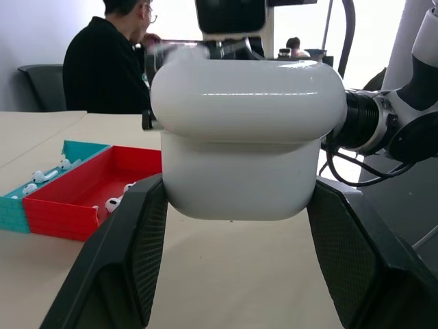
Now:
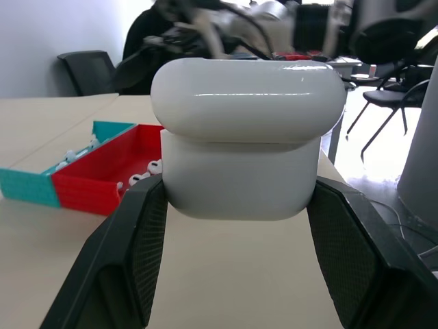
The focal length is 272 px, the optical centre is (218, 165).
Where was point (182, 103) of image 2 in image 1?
moved
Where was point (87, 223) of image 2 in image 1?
[61, 248]
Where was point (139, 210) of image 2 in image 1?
on the gripper
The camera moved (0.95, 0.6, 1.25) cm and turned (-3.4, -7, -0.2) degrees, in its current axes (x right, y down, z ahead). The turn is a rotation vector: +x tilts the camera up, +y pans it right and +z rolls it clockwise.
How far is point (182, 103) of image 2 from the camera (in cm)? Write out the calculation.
Same point in image 1: it moved, so can't triangulate
Estimated depth ≈ 7.0 cm
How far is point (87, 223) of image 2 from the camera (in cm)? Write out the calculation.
Same point in image 1: (61, 248)
Lens distortion: small
With the camera's turn undone = (61, 248) rotated by (3.4, 7, 0.2) degrees = (104, 226)
Shift in x = 104 - 87 = 17 px
Pixels from centre = 104 - 218 = -114 px
Depth = (focal length × move right - pixels from centre × move ahead) / shift = (272 × 0.95 - (-114) × 1.25) / 17 = (258.4 - (-142.5)) / 17 = 400.9 / 17 = 23.6 cm
